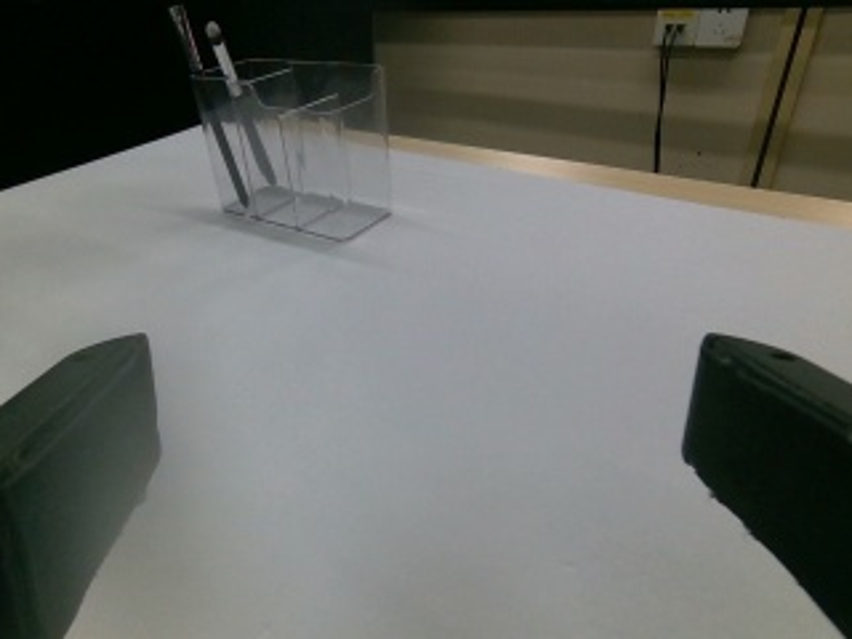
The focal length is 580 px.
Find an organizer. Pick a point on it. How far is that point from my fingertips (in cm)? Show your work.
Where the fingertips would meet: pixel (414, 352), depth ~ 11.2 cm
Organizer: pixel (294, 121), depth ~ 35.4 cm
Forward = object depth - fingertip depth = 35.4 - 11.2 = 24.2 cm
Right of the fingertips ~ -5.4 cm
Down from the fingertips ~ -12.7 cm
Total distance = sqrt(forward**2 + right**2 + down**2) = sqrt(24.2**2 + (-5.4)**2 + (-12.7)**2) = 27.9 cm
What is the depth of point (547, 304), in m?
0.30
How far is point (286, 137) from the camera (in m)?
0.36
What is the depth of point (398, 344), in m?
0.28
